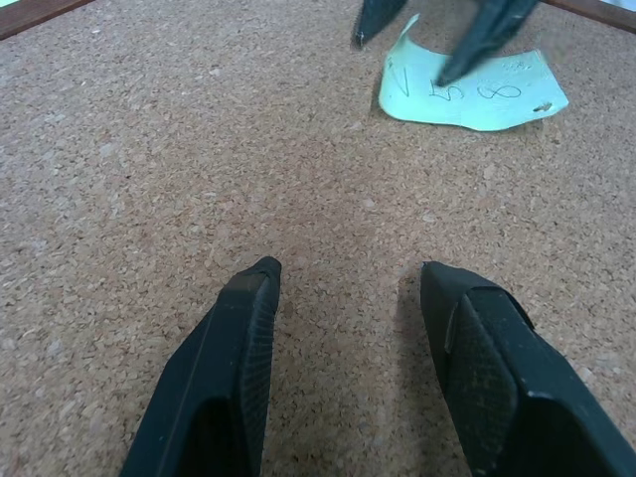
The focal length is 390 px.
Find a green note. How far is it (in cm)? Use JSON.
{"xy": [511, 91], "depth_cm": 15.6}
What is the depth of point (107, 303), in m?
0.098
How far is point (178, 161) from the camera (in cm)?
12.6
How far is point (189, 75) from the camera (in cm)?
15.1
